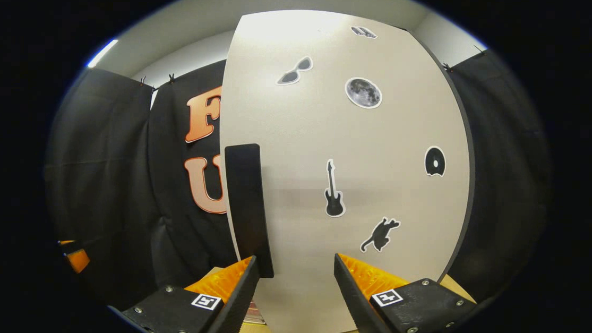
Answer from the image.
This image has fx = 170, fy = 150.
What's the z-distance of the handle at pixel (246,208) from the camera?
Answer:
roughly 150mm
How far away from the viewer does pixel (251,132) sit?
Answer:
roughly 211mm
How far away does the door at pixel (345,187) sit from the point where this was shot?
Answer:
roughly 198mm
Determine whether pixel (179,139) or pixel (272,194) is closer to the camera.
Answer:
pixel (272,194)
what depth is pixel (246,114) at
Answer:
roughly 212mm
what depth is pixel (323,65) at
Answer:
roughly 204mm
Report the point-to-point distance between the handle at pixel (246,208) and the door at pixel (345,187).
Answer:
roughly 118mm
